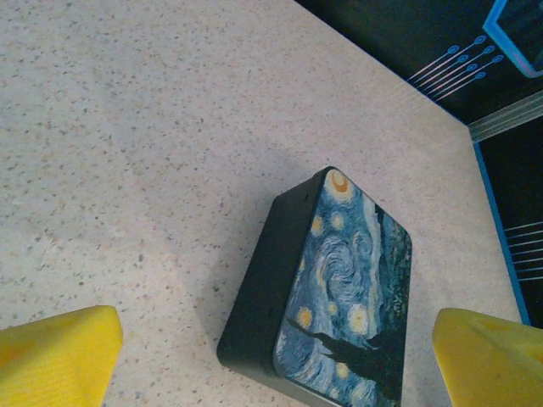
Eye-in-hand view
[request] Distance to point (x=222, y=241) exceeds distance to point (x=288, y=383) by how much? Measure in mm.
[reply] 84 mm
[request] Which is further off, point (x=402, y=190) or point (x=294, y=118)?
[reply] point (x=402, y=190)
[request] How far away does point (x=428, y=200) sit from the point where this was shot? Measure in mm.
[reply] 542 mm
